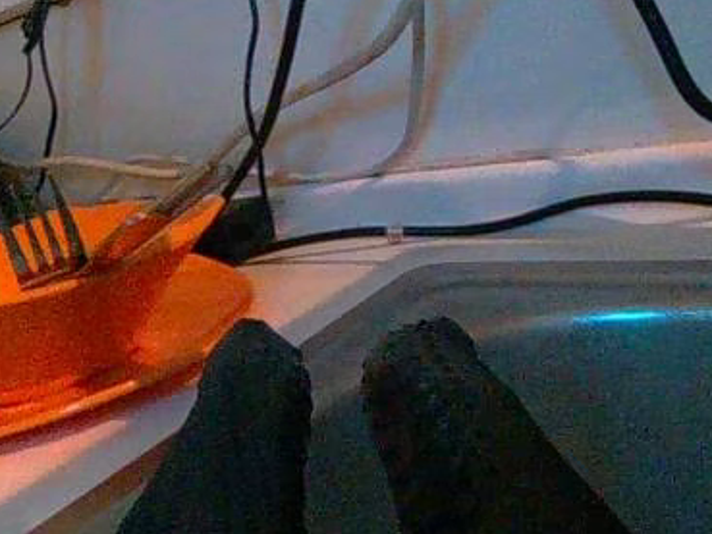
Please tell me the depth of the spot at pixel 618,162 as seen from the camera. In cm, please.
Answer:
The z-distance from the camera to the spot at pixel 618,162 is 38.9 centimeters.
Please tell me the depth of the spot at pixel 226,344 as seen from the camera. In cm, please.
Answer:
The z-distance from the camera to the spot at pixel 226,344 is 10.2 centimeters.
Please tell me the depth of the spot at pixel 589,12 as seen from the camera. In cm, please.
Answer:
The z-distance from the camera to the spot at pixel 589,12 is 37.1 centimeters.
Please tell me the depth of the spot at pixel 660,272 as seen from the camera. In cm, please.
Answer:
The z-distance from the camera to the spot at pixel 660,272 is 32.9 centimeters.
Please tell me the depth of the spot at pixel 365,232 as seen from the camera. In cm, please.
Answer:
The z-distance from the camera to the spot at pixel 365,232 is 45.6 centimeters.
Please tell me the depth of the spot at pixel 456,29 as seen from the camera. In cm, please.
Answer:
The z-distance from the camera to the spot at pixel 456,29 is 40.9 centimeters.
